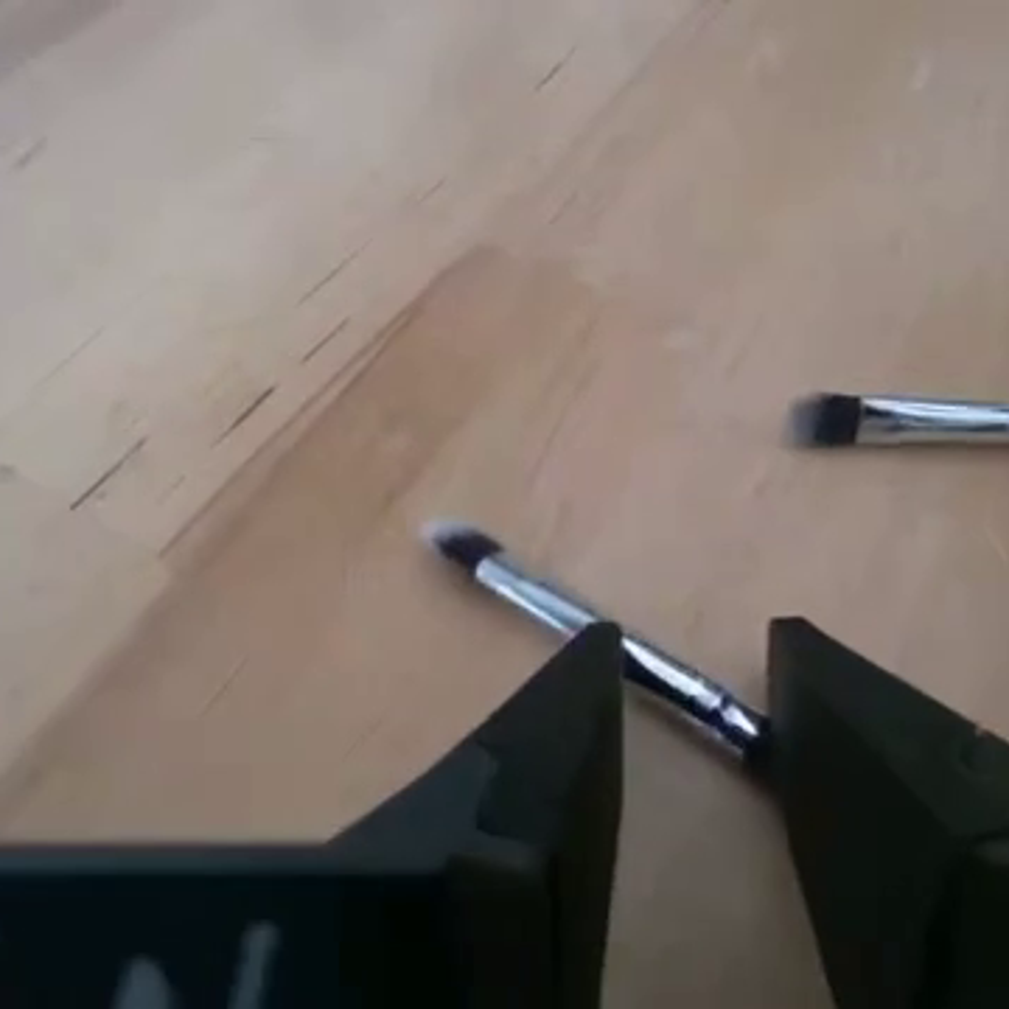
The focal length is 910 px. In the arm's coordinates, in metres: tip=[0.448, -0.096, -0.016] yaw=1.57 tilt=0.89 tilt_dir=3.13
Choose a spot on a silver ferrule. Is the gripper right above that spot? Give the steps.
Silver ferrule: pixel (553, 603)
Going straight down, the gripper lands at: (699, 670)
Offset right in the picture ≈ -0.017 m
Offset up in the picture ≈ 0.001 m
Picture right, in the arm's axes = (cos(yaw), sin(yaw)) = (cos(1.57), sin(1.57)) = (0.001, 1.000)
Picture up, in the arm's axes = (-sin(yaw), cos(yaw)) = (-1.000, 0.001)
Move = offset right × picture right + offset up × picture up = -0.017 × (0.001, 1.000) + 0.001 × (-1.000, 0.001) = (-0.001, -0.017) m
Goal = tip + move = (0.448, -0.096) + (-0.001, -0.017) = (0.447, -0.113) m
Length of the move = √((-0.001)² + (-0.017)²) = 0.017 m
Lined up (within 0.02 m)? 0.017 < 0.02, so yes
